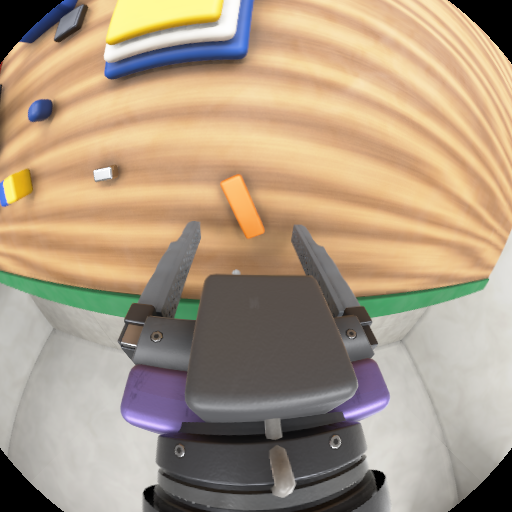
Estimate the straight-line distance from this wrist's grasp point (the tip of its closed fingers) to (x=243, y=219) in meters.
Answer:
0.01

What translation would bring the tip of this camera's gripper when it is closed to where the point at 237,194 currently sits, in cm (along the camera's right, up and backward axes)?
(-0.8, 3.2, 0.5)

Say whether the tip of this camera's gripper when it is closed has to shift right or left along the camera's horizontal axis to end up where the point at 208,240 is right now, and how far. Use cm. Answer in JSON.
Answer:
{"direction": "left", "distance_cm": 4.1}

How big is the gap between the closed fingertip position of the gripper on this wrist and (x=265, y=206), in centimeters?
3.3

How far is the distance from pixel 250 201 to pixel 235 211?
1.6 centimetres

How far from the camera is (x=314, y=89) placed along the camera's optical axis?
0.388ft

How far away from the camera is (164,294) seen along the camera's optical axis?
8.4 centimetres

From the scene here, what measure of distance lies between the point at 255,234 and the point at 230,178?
0.192 feet

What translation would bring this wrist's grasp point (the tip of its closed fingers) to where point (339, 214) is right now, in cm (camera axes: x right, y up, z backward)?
(9.6, 2.2, -2.1)

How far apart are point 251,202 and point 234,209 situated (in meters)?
0.02

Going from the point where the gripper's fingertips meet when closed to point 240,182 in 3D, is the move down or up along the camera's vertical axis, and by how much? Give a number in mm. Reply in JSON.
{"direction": "up", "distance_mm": 41}

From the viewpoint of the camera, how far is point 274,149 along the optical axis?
15.0 cm

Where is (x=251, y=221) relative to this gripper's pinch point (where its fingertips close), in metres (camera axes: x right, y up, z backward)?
(0.004, 0.010, -0.010)

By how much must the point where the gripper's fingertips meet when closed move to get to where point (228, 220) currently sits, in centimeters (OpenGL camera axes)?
(-1.9, 1.3, -1.8)

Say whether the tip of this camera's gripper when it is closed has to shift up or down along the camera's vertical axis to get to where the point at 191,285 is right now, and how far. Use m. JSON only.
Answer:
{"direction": "down", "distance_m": 0.059}

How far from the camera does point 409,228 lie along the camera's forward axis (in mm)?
201

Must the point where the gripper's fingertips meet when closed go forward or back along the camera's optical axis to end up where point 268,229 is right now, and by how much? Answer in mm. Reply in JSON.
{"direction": "forward", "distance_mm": 26}

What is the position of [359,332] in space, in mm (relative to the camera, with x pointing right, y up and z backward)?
(38, -28, -60)

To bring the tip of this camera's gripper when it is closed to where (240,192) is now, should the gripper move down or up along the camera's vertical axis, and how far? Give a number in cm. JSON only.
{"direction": "up", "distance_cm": 3.3}

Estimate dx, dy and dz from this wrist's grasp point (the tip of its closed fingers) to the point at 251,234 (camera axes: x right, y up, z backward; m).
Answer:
(0.004, -0.001, -0.017)
